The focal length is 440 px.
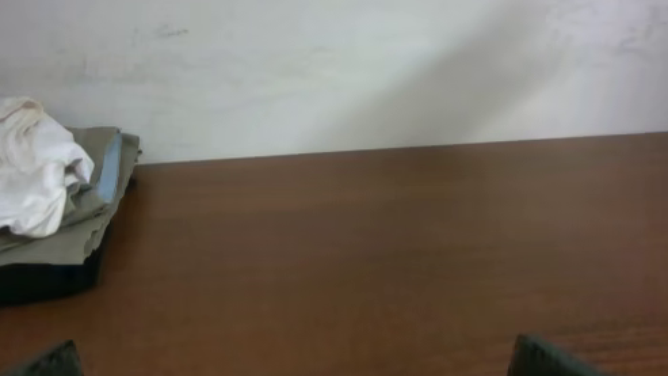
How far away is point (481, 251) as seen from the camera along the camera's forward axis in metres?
0.44

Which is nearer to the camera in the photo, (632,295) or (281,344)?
(281,344)

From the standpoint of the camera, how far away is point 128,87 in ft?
1.77

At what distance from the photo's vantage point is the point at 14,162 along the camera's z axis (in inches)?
14.81

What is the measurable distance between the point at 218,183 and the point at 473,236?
307 millimetres

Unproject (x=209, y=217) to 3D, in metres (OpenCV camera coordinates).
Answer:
(-0.138, 0.033, 0.475)

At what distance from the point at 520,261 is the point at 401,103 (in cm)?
29.6

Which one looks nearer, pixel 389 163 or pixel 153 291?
pixel 153 291

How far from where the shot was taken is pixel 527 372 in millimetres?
90

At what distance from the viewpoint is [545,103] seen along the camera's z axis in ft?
2.30

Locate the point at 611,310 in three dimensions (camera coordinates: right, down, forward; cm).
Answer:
(22.7, 10.1, 37.3)

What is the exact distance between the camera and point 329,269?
0.40 meters

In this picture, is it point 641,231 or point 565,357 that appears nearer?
point 565,357

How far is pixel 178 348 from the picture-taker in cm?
31.1

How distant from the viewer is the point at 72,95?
526 mm

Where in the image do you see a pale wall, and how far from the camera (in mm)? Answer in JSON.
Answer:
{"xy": [339, 54], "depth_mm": 588}

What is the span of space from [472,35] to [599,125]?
28.8 cm

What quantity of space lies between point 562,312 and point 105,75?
1.806 feet
